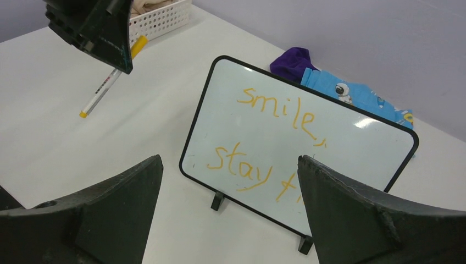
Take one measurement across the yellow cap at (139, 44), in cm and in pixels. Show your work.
Physical size ≈ 3.2 cm
Edges: (131, 54), (145, 37)
Size in the image = √((145 - 131)² + (54 - 37)²) = 22 px
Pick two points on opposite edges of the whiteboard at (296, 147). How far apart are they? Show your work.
Physical size ≈ 20.8 cm
Edges: (268, 218), (319, 93)
Size in the image = √((319 - 268)² + (218 - 93)²) = 135 px
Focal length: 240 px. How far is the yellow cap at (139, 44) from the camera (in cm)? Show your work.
Depth = focal length · physical size / size in the image = 240 · 3.2 / 22 = 34.9 cm
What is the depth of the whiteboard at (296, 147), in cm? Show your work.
Depth = focal length · physical size / size in the image = 240 · 20.8 / 135 = 37.0 cm
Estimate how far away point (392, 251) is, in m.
0.062
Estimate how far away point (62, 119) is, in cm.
45.9
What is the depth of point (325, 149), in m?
0.335
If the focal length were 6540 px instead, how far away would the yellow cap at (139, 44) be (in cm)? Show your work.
Depth = focal length · physical size / size in the image = 6540 · 3.2 / 22 = 951.3 cm
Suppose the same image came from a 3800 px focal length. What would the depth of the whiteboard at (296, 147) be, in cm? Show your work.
Depth = focal length · physical size / size in the image = 3800 · 20.8 / 135 = 585.5 cm
